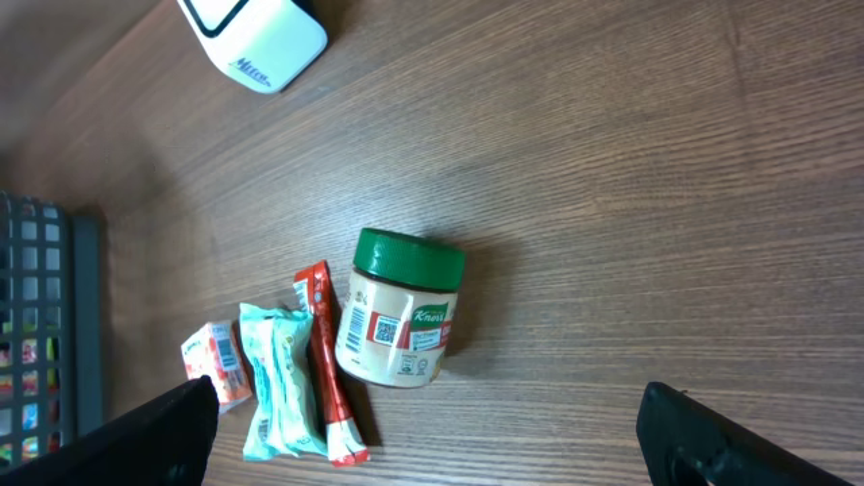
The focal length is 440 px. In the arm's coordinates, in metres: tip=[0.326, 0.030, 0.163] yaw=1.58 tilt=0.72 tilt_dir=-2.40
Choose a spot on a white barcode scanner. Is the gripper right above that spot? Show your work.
White barcode scanner: pixel (262, 38)
Going straight down, the gripper lands at: (587, 327)
Gap right in the picture: about -0.229 m
Gap up in the picture: about 0.213 m
Picture right, in the arm's axes = (cos(yaw), sin(yaw)) = (cos(1.58), sin(1.58)) = (-0.009, 1.000)
Picture up, in the arm's axes = (-sin(yaw), cos(yaw)) = (-1.000, -0.009)
Move = gap right * picture right + gap up * picture up = -0.229 * (-0.009, 1.000) + 0.213 * (-1.000, -0.009) = (-0.211, -0.231) m
Target = tip + move = (0.326, 0.030) + (-0.211, -0.231) = (0.115, -0.201) m
Distance to move = sqrt((-0.211)^2 + (-0.231)^2) = 0.313 m
Lined up (within 0.02 m)? 0.313 >= 0.02, so no
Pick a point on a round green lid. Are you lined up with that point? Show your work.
Round green lid: pixel (402, 258)
Going straight down, the gripper lands at: (587, 327)
Gap right in the picture: about -0.085 m
Gap up in the picture: about 0.038 m
Picture right, in the arm's axes = (cos(yaw), sin(yaw)) = (cos(1.58), sin(1.58)) = (-0.009, 1.000)
Picture up, in the arm's axes = (-sin(yaw), cos(yaw)) = (-1.000, -0.009)
Move = gap right * picture right + gap up * picture up = -0.085 * (-0.009, 1.000) + 0.038 * (-1.000, -0.009) = (-0.037, -0.085) m
Target = tip + move = (0.326, 0.030) + (-0.037, -0.085) = (0.289, -0.055) m
Distance to move = sqrt((-0.037)^2 + (-0.085)^2) = 0.093 m
Lined up (within 0.02 m)? 0.093 >= 0.02, so no
